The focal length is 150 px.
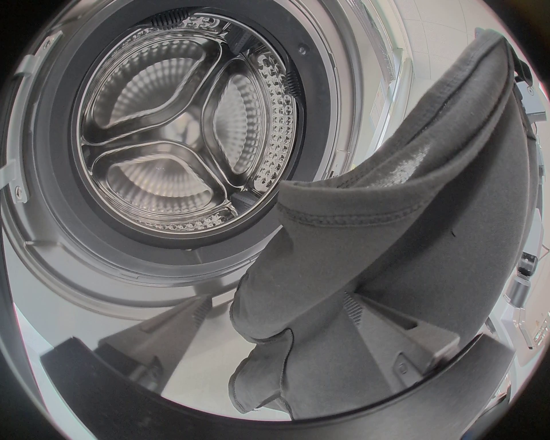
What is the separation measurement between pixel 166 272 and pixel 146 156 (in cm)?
30.9

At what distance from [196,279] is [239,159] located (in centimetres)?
38.5

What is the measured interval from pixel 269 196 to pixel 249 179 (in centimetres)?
24.3

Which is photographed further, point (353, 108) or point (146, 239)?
point (353, 108)

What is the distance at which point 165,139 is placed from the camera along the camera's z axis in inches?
10.60

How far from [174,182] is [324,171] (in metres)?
0.37

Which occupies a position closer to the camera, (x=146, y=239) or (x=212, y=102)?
(x=146, y=239)

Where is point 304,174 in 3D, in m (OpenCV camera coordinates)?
(0.050, -0.074, 0.237)

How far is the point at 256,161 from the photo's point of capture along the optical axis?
466 millimetres

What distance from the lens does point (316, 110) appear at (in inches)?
6.96

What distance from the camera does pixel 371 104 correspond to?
20.1cm

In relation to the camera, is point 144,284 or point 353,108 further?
point 353,108

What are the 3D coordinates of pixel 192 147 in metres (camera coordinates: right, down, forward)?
(-0.207, -0.182, 0.321)

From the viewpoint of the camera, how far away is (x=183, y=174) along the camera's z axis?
0.35 metres

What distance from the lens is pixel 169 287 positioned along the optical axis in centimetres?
13.9

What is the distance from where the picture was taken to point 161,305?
14.3 centimetres

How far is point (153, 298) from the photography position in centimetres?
13.3

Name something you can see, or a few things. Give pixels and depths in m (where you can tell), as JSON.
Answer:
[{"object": "drum", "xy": [172, 121], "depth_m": 0.259}, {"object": "garment", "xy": [413, 229]}]
